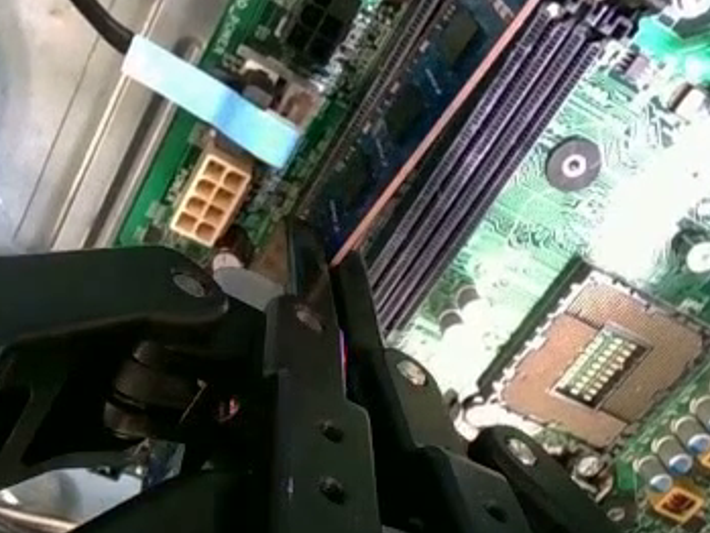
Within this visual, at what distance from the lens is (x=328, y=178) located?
168 millimetres

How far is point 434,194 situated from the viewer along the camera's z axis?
175mm

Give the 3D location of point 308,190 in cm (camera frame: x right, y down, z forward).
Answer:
(-1.0, -1.6, 17.1)

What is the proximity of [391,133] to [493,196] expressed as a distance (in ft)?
0.10

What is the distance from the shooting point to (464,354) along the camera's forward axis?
199mm

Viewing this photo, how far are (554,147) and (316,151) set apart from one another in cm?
5.1

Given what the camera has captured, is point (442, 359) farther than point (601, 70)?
Yes

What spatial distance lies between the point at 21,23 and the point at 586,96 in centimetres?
12.0

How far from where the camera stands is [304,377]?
103 millimetres

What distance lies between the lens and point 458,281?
0.625 feet

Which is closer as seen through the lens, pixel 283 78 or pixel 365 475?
pixel 365 475

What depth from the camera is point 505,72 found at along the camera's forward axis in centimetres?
16.2

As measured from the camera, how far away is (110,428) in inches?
4.12

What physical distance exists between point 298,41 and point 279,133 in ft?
0.06

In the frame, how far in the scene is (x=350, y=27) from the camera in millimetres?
158

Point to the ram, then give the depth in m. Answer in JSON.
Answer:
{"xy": [432, 84], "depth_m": 0.155}

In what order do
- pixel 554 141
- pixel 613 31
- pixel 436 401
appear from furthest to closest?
1. pixel 554 141
2. pixel 613 31
3. pixel 436 401

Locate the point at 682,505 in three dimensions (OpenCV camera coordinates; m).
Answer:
(0.087, 0.064, 0.222)
